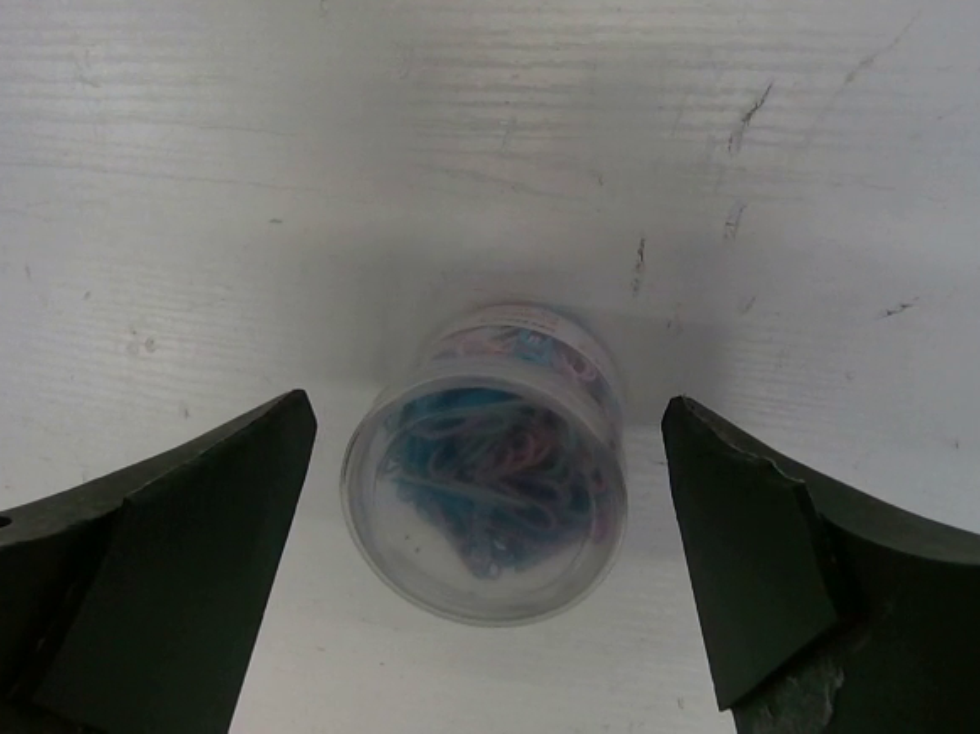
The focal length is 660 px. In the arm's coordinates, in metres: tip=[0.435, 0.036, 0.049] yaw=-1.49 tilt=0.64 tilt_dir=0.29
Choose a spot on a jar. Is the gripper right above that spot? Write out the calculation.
Jar: pixel (484, 500)
Where the gripper would land: (487, 412)
Error right in the picture: about 0.003 m
Error up in the picture: about -0.013 m
Picture right, in the arm's axes = (cos(yaw), sin(yaw)) = (cos(-1.49), sin(-1.49)) = (0.081, -0.997)
Picture up, in the arm's axes = (-sin(yaw), cos(yaw)) = (0.997, 0.081)
Move = error right * picture right + error up * picture up = 0.003 * (0.081, -0.997) + (-0.013) * (0.997, 0.081) = (-0.013, -0.004) m
New position = tip + move = (0.435, 0.036) + (-0.013, -0.004) = (0.422, 0.032) m
Distance to move = sqrt((-0.013)^2 + (-0.004)^2) = 0.014 m
Lined up (within 0.02 m)? 0.014 < 0.02, so yes
